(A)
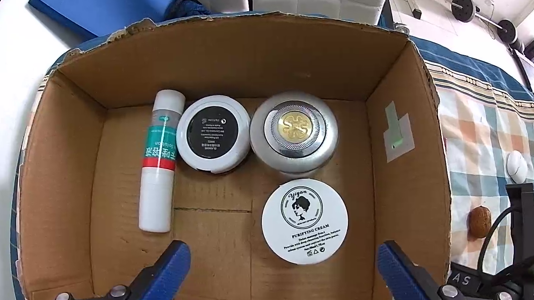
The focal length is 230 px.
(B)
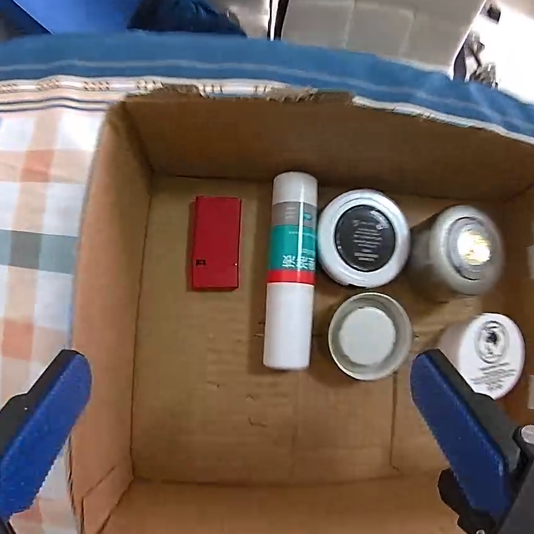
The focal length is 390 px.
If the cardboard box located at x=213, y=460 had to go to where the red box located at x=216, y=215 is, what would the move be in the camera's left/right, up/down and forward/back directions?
right by 2 millimetres; up by 189 millimetres; forward by 38 millimetres

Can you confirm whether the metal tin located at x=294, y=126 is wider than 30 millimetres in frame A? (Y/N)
Y

